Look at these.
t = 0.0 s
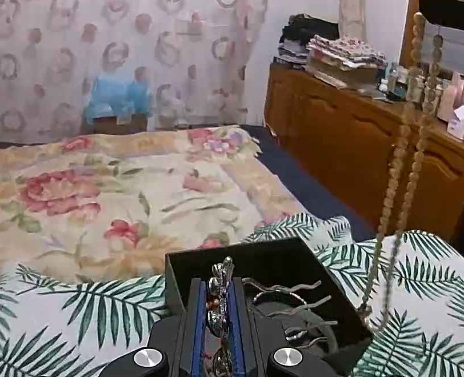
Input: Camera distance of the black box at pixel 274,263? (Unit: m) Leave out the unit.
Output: 0.32
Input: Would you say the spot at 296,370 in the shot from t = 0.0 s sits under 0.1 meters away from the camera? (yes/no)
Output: Yes
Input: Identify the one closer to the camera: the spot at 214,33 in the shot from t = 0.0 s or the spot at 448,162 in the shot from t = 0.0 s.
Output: spot at 448,162 in the shot from t = 0.0 s
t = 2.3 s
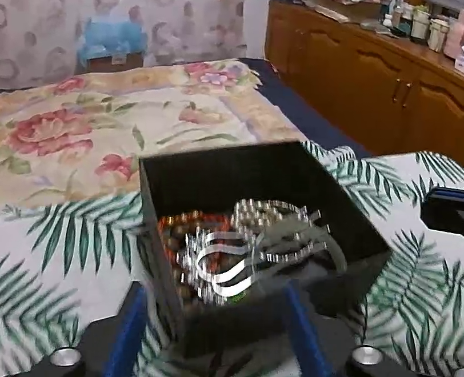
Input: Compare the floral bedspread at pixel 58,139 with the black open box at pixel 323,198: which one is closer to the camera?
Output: black open box
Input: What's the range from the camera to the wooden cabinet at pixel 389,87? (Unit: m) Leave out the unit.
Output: 1.37
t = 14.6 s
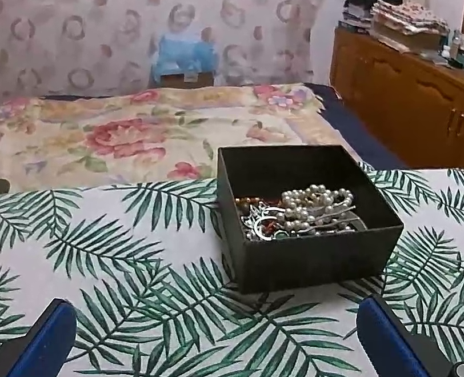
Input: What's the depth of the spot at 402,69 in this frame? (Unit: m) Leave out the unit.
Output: 1.57
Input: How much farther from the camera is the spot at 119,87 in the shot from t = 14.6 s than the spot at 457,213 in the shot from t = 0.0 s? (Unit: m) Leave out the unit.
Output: 0.85
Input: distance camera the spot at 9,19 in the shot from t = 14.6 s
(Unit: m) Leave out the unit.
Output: 1.57
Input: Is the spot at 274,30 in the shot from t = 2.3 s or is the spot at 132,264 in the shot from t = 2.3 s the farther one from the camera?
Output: spot at 274,30 in the shot from t = 2.3 s
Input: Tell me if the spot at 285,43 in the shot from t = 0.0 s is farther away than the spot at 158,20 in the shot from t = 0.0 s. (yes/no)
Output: Yes
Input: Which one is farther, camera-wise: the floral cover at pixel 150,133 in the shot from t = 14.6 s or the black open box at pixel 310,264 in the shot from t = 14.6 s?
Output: floral cover
